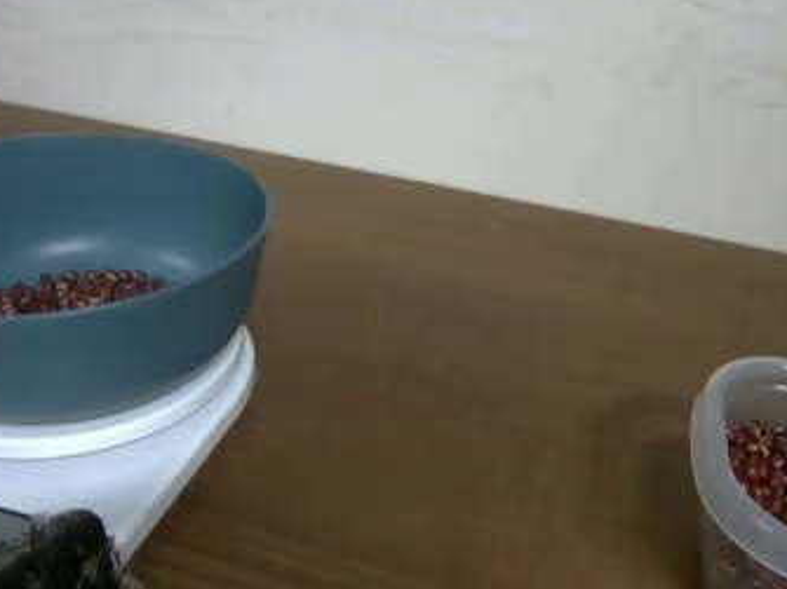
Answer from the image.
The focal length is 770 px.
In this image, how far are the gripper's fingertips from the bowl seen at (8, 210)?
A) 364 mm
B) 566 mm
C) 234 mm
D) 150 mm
A
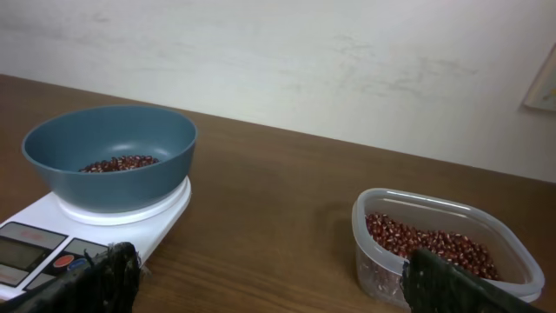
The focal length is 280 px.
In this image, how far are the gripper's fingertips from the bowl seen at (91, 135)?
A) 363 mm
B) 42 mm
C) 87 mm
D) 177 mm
A
